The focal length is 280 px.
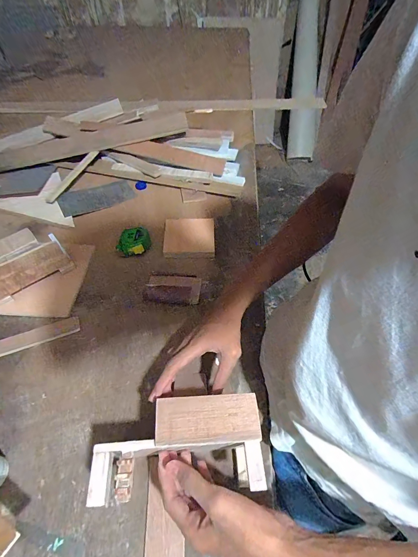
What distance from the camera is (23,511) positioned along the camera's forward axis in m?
0.371

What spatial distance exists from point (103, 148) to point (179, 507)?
868 mm

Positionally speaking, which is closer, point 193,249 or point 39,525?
point 39,525

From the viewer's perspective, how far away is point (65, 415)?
0.442m

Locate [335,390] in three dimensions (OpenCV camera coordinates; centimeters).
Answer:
(13.2, 11.8, 29.4)

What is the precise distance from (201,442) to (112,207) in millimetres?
629

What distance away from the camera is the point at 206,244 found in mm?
641

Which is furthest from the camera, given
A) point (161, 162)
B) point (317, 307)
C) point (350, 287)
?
point (161, 162)

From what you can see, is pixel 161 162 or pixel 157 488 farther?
pixel 161 162

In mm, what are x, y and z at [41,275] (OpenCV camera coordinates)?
(-339, -7, 568)

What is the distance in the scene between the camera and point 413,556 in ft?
0.783

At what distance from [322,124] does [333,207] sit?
221.9cm

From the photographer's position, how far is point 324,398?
303 millimetres

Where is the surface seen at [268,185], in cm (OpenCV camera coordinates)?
(44.9, -70.1, 211.1)

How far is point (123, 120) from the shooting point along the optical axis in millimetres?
839

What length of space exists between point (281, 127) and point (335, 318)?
259.7 cm

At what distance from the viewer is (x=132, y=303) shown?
553mm

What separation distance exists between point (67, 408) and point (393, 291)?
47.8 centimetres

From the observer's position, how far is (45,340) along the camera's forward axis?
20.25 inches

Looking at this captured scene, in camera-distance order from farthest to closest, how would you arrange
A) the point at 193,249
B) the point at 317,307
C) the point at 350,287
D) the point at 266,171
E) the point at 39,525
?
the point at 266,171 → the point at 193,249 → the point at 39,525 → the point at 317,307 → the point at 350,287

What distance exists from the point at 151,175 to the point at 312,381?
2.277 feet

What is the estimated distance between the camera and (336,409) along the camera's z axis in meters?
0.295

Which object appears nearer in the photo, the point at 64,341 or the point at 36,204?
the point at 64,341
